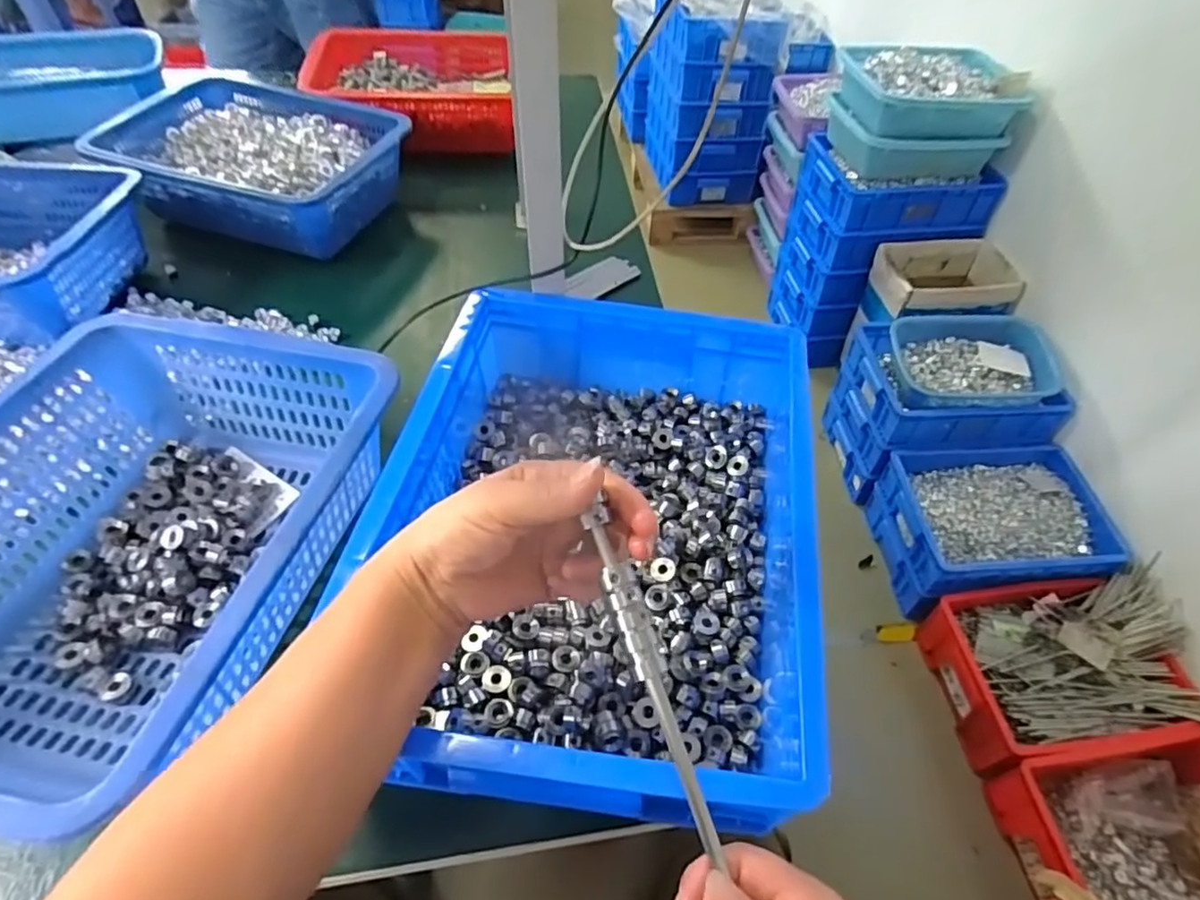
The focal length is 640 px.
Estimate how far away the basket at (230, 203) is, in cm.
79.9
